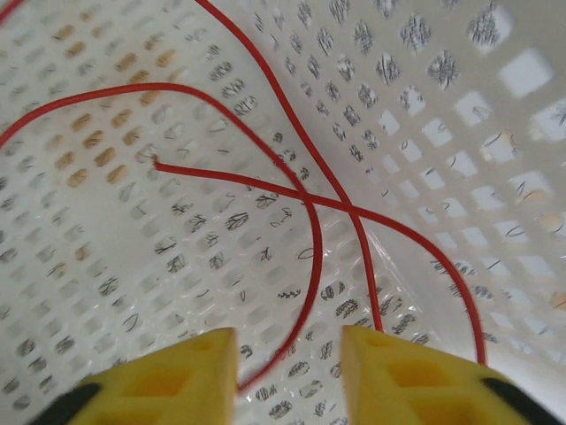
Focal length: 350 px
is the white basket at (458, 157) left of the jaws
no
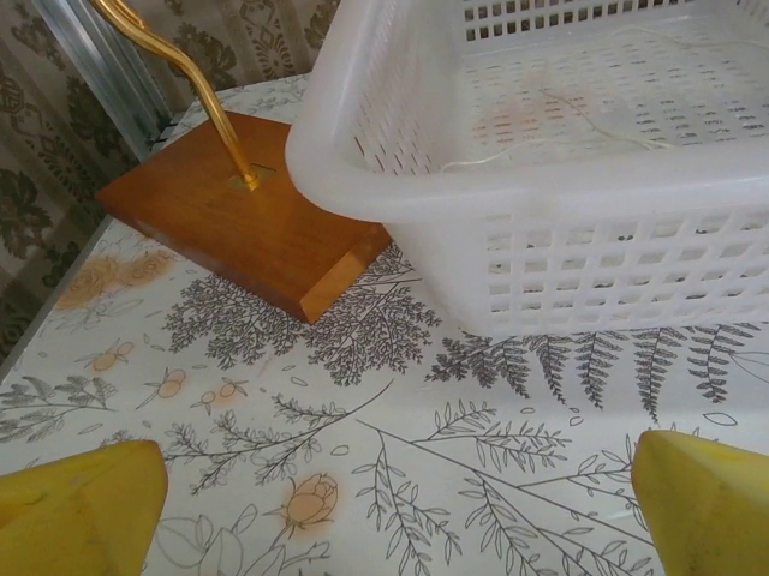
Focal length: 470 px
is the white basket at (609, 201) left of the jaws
no
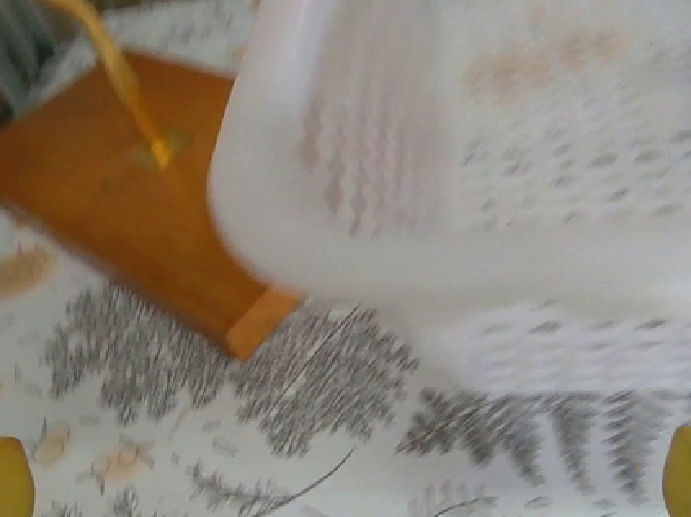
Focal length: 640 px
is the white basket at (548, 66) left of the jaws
no
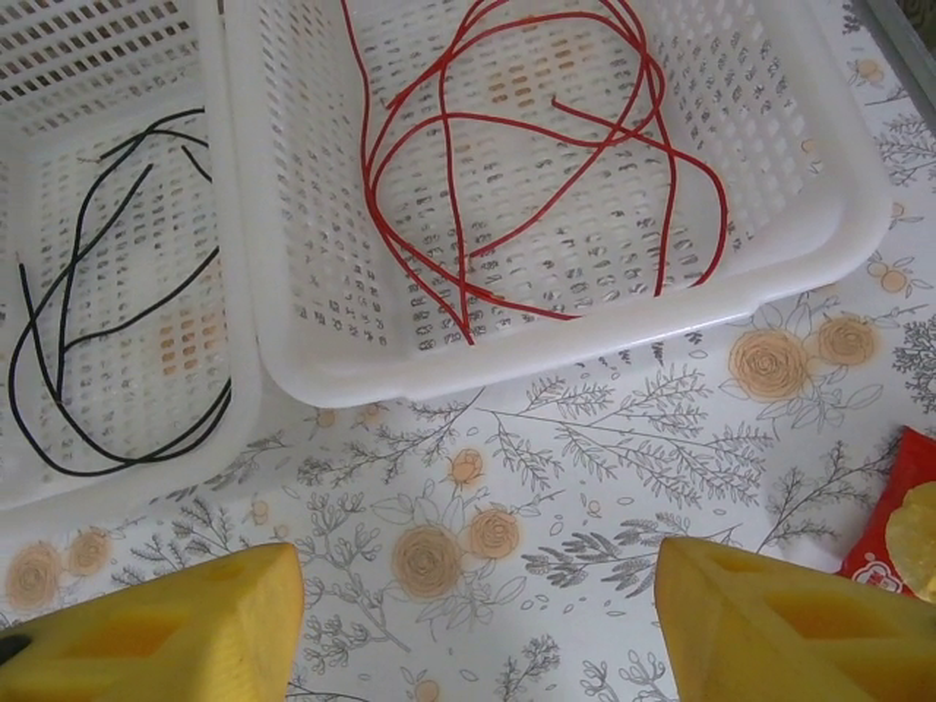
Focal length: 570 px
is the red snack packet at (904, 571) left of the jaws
no
